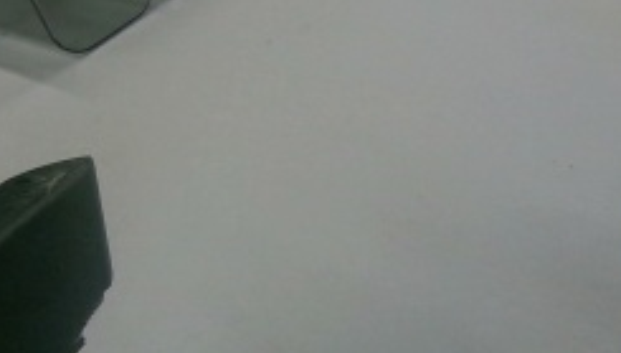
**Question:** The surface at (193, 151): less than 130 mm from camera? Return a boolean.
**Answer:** false

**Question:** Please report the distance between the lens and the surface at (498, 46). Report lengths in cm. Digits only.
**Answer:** 21.8

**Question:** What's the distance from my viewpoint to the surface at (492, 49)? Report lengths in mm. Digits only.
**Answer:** 217

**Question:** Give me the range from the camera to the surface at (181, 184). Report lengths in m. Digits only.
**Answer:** 0.185

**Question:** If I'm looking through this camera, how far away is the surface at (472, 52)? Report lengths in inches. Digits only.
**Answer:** 8.6

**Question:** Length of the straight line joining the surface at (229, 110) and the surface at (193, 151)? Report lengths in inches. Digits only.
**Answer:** 1.0

